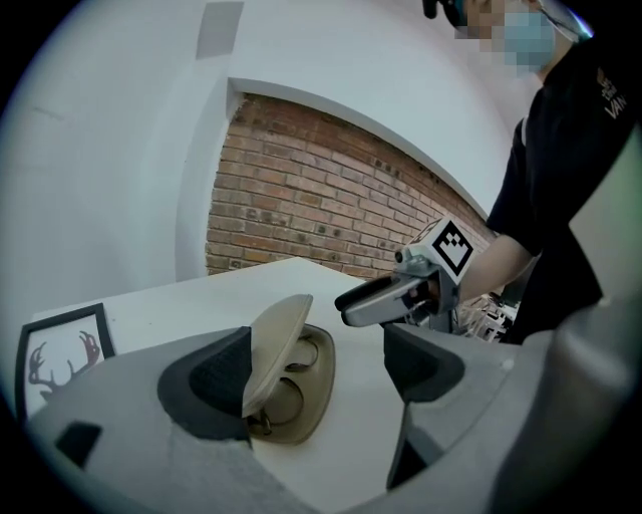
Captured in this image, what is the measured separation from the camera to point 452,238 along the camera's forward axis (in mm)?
147

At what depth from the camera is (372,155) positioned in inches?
26.59

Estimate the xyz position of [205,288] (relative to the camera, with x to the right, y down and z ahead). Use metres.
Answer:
(-0.244, 0.072, 0.269)

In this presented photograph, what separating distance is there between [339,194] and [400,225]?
42.4 centimetres

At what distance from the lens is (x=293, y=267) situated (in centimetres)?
54.6

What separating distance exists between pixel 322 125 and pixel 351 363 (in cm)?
85.2

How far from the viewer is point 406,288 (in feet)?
0.492

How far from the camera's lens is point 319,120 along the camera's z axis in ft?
1.855

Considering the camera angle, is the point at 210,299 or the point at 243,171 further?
the point at 243,171

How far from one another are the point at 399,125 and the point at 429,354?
2.771 ft

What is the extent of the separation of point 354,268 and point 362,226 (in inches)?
9.04

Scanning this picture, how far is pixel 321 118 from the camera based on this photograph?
1.852ft

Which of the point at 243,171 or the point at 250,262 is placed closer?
the point at 243,171

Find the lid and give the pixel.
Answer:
(277, 341)

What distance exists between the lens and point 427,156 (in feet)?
1.999

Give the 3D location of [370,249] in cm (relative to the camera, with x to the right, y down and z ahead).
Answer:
(27.1, -2.9, 80.7)

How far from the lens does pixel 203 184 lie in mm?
464

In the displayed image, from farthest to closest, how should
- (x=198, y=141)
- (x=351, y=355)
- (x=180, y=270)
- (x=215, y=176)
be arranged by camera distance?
(x=215, y=176), (x=180, y=270), (x=198, y=141), (x=351, y=355)
